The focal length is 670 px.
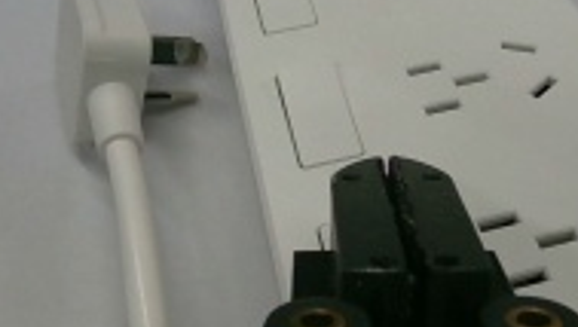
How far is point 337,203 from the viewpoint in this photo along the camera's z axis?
0.09 metres

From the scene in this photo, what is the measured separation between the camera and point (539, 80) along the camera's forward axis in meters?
0.14

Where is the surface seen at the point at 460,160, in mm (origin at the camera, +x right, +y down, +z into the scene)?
(35, -1, 132)

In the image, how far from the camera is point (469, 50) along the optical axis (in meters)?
0.15

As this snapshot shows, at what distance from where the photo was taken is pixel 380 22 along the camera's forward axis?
0.531ft

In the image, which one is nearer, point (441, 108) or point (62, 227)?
point (441, 108)

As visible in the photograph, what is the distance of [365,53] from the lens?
15.5 centimetres

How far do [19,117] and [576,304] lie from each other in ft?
0.50

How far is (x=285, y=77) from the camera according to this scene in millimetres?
153

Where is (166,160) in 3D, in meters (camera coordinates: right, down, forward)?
(-0.031, -0.001, 0.175)

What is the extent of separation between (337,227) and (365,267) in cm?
1.0

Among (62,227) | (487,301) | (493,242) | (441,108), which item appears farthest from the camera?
(62,227)

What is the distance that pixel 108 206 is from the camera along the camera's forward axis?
0.17 metres

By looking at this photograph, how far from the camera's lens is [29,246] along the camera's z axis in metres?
0.16

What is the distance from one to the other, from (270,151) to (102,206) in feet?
0.17

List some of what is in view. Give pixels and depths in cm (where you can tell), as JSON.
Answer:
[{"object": "rocker switch", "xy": [325, 111], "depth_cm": 14.5}, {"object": "white cord", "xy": [139, 264]}]

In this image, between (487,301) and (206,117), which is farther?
(206,117)

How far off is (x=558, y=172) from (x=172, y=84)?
11.0cm
